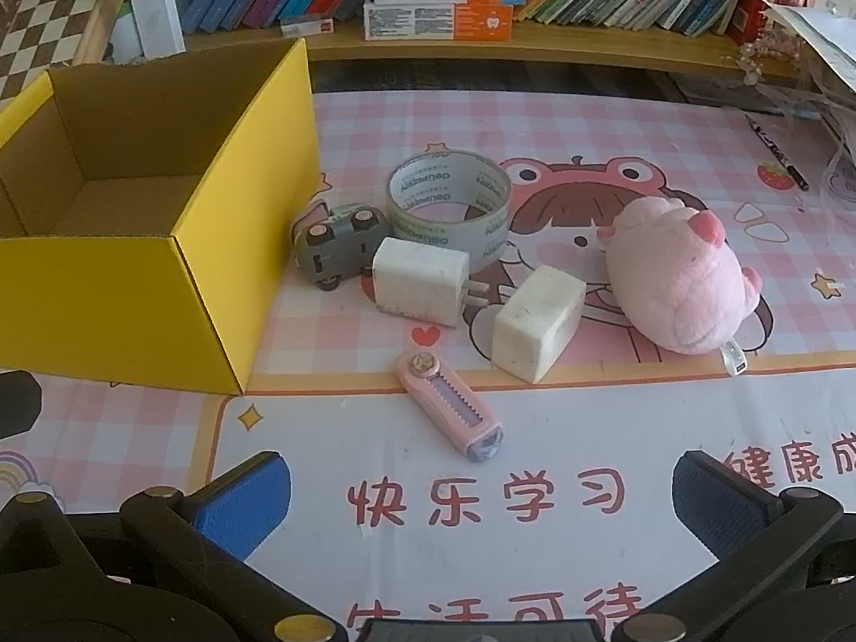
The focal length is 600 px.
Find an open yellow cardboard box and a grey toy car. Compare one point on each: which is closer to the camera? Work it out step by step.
Open yellow cardboard box: at (212, 232), depth: about 26.4 cm
Grey toy car: at (339, 245), depth: about 35.5 cm
Compare the depths: 26.4 < 35.5
Answer: open yellow cardboard box
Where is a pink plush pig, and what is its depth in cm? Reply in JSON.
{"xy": [682, 279], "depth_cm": 29.6}
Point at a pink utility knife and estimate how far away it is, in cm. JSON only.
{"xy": [451, 405], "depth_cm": 30.3}
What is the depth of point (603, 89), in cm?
71.8
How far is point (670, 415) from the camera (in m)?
0.32
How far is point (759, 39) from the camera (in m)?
0.57
